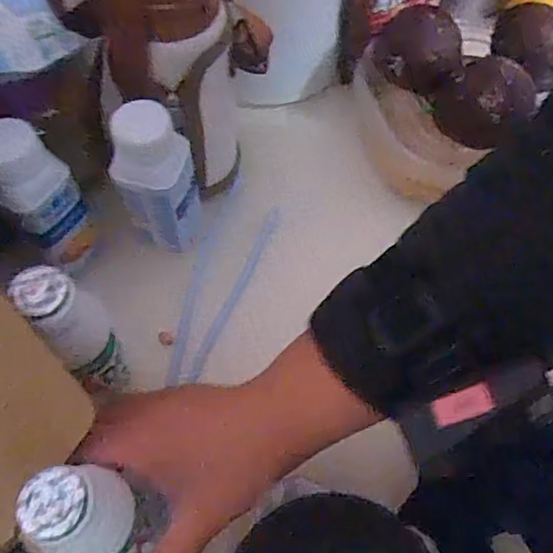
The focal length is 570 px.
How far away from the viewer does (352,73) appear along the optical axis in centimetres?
53.7

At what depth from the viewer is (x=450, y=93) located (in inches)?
17.01

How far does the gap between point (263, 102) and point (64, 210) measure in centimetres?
22.9

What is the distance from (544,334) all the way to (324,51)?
34.5cm

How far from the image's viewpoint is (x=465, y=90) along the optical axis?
16.80 inches

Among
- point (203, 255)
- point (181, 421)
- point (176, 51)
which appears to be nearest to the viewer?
point (181, 421)

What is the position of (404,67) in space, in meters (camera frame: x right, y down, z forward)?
(0.102, -0.167, 0.455)

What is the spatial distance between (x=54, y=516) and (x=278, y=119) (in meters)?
0.40

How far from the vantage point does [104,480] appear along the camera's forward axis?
30.1 centimetres

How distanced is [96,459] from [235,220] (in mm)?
244

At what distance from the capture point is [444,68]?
453mm

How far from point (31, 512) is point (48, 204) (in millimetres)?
216

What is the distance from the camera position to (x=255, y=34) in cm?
40.9

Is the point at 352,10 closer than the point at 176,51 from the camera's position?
No

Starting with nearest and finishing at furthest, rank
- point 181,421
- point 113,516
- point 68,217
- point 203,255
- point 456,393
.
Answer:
1. point 456,393
2. point 113,516
3. point 181,421
4. point 68,217
5. point 203,255

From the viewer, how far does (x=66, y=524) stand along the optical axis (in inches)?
9.94

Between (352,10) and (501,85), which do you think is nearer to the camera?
(501,85)

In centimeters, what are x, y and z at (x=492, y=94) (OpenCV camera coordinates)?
(15.5, -13.1, 41.0)

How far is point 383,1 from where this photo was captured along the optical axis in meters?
0.48

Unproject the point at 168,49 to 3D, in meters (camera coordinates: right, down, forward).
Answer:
(-0.070, -0.146, 0.368)

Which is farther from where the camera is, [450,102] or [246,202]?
[246,202]

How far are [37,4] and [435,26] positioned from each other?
29.0 cm

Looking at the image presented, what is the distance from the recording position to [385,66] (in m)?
0.46
